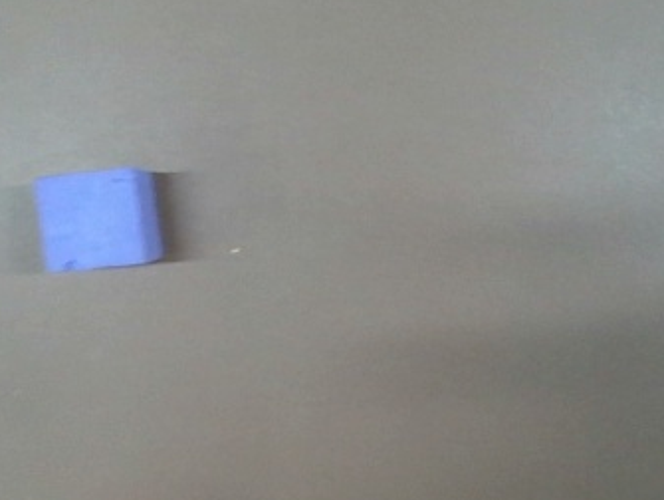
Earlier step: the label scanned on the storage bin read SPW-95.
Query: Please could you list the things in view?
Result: Purple-blue block, tiny pale speck, grey-brown surface
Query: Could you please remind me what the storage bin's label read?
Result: SPW-95
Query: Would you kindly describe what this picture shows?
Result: A purple-blue block sits toward the left on a plain grey-brown surface, with a tiny pale speck nearby.
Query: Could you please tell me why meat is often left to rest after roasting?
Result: Resting helps the meat hold on to its juices when it is carved.
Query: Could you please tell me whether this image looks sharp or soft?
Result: The image looks rather soft and slightly blurry.
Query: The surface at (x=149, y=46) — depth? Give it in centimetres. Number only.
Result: 51.5
